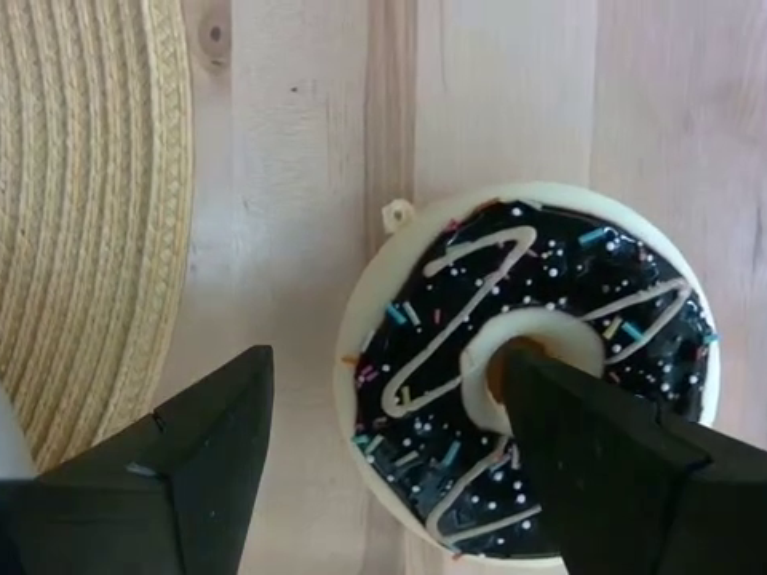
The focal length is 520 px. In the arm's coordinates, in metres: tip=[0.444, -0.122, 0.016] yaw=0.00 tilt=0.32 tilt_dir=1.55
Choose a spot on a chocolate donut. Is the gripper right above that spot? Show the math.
Chocolate donut: pixel (457, 304)
Spot straight below the gripper: (400, 376)
Error right in the picture ≈ 0.010 m
Error up in the picture ≈ 0.016 m
Picture right, in the arm's axes = (cos(yaw), sin(yaw)) = (cos(0.00), sin(0.00)) = (1.000, 0.000)
Picture up, in the arm's axes = (-sin(yaw), cos(yaw)) = (0.000, 1.000)
Move = error right × picture right + error up × picture up = 0.010 × (1.000, 0.000) + 0.016 × (0.000, 1.000) = (0.010, 0.016) m
Goal = tip + move = (0.444, -0.122) + (0.010, 0.016) = (0.454, -0.106) m
Length of the move = √(0.010² + 0.016²) = 0.019 m
Lined up (within 0.02 m)? 0.019 < 0.02, so yes
